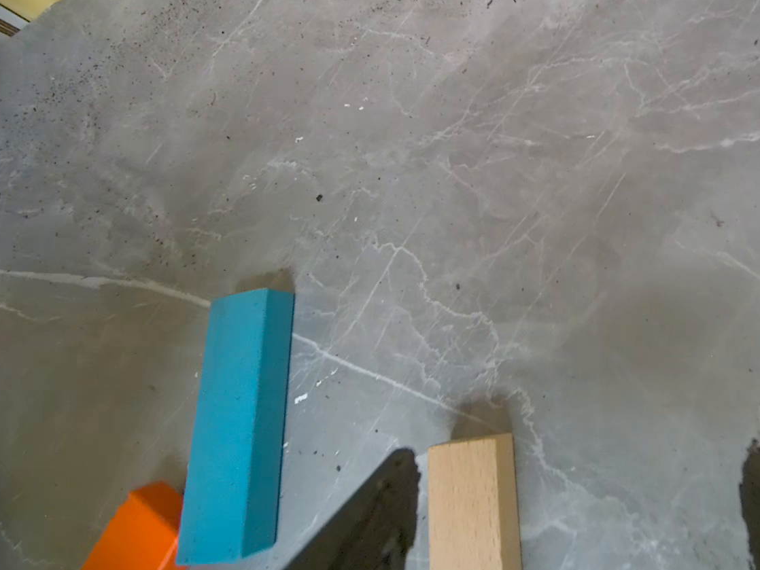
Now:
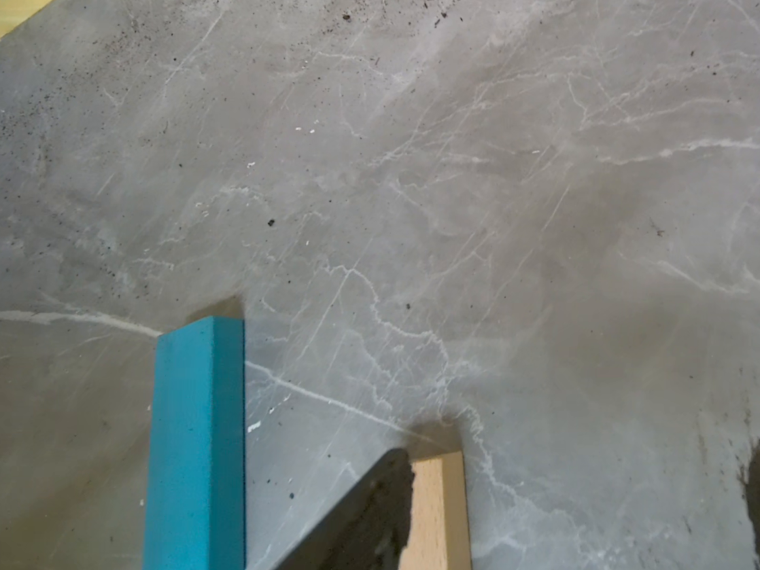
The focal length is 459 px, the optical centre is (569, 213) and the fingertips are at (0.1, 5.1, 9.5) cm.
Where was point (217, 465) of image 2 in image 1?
[259, 436]
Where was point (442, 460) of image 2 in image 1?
[495, 440]
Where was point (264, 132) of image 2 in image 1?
[313, 108]
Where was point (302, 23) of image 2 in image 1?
[352, 0]
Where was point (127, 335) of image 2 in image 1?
[175, 303]
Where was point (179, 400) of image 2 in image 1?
[226, 369]
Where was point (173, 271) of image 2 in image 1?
[220, 241]
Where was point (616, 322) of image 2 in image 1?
[672, 311]
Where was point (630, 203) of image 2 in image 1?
[688, 192]
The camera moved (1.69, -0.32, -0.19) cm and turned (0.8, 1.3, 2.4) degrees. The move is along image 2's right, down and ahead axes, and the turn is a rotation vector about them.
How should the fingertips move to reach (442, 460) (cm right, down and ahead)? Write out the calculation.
Match in image 1: (495, 440)
Lens distortion: small
With the camera's turn undone = (495, 440) rotated by (-0.8, -1.3, -2.4) degrees = (494, 452)
Disparity in x = 494 - 442 = 52 px
Pixels from centre = 494 - 569 = -75 px
Depth = (focal length * move right - pixels from centre * move ahead) / disparity = (459 * 1.69 - (-75) * (-0.19)) / 52 = (775.71 - 14.25) / 52 = 761.46 / 52 = 14.6 cm
Right of the camera: about -4.1 cm
Down from the camera: about 7.3 cm
From the fingertips = (right, down, depth) - fingertips = (-4.1, 7.3, 14.6) - (0.1, 5.1, 9.5) = (-4.2, 2.2, 5.1) cm
Would the fingertips close on that exact spot? no
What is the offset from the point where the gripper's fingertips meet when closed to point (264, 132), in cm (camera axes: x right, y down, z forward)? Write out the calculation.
Match in image 1: (313, 108)
Lens distortion: small
With the camera's turn undone = (313, 108) rotated by (-0.8, -1.3, -2.4) degrees = (296, 125)
Disparity in x = 296 - 264 = 32 px
Pixels from centre = 296 - 569 = -273 px
Depth = (focal length * move right - pixels from centre * move ahead) / disparity = (459 * 1.69 - (-273) * (-0.19)) / 32 = (775.71 - 51.87) / 32 = 723.84 / 32 = 22.6 cm
Right of the camera: about -15.1 cm
Down from the camera: about -3.7 cm
From the fingertips = (right, down, depth) - fingertips = (-15.1, -3.7, 22.6) - (0.1, 5.1, 9.5) = (-15.2, -8.8, 13.1) cm
Would the fingertips close on that exact spot? no
